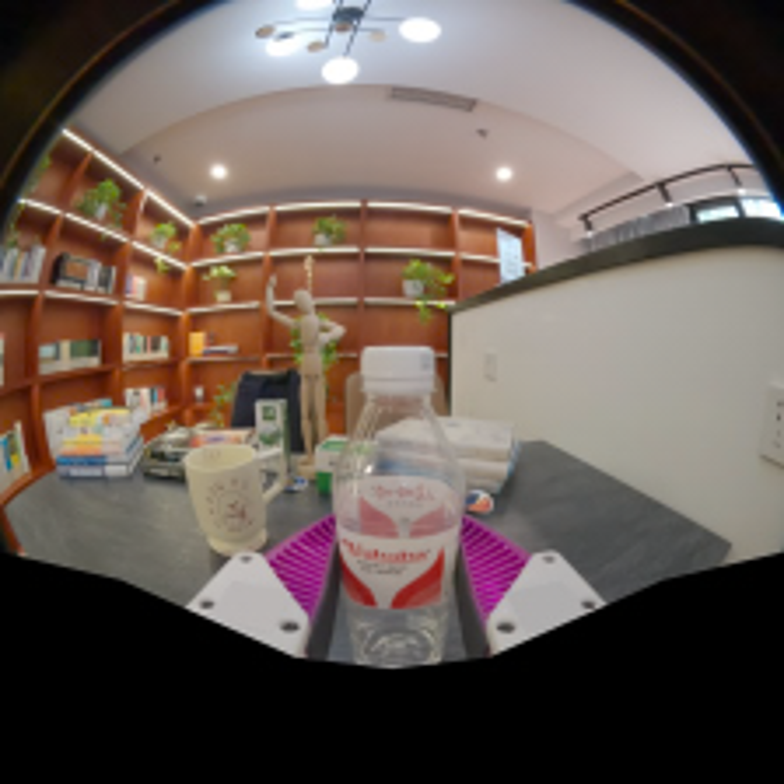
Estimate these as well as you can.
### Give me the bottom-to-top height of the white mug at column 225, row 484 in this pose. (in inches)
4.3 inches.

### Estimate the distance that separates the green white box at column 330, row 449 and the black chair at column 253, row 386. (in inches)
31.7 inches.

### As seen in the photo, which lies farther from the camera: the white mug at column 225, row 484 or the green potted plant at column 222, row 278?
The green potted plant.

